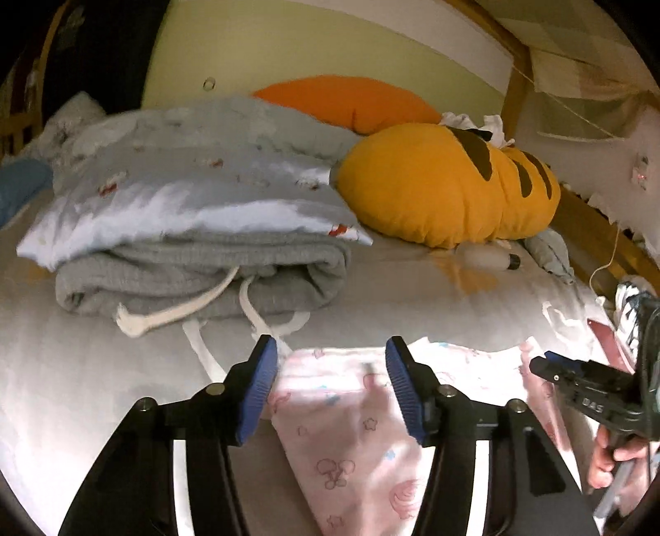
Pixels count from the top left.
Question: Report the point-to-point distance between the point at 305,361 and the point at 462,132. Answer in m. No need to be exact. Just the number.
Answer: 0.44

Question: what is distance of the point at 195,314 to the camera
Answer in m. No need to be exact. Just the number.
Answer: 0.19

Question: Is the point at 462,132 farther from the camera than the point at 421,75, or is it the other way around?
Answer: point at 421,75

